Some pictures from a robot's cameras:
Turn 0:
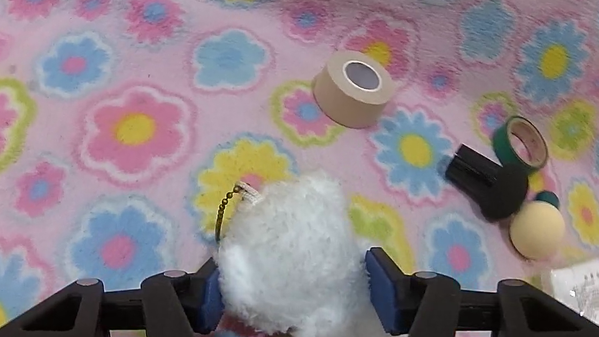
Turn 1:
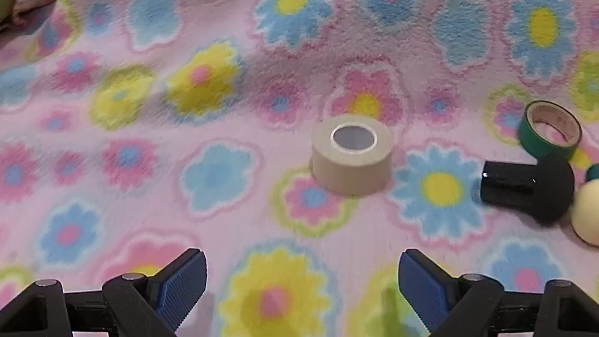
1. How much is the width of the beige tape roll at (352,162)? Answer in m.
0.045 m
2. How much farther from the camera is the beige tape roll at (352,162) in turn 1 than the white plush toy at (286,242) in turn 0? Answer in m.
0.093 m
